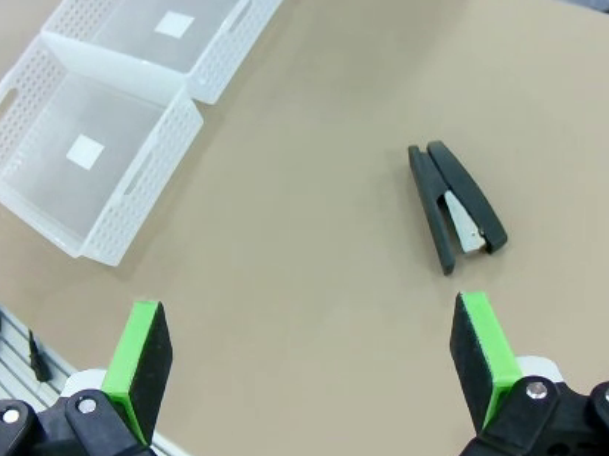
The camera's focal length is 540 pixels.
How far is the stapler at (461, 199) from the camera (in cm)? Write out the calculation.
True size: about 5.3 cm
Edge pixels: (426, 211), (482, 193)
Size in the image = sqrt((482 - 426)^2 + (211 - 193)^2) = 59 px
Depth = focal length * true size / size in the image = 540 * 5.3 / 59 = 48.5 cm
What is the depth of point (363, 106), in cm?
55.8
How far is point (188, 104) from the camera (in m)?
0.557
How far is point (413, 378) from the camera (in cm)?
42.1
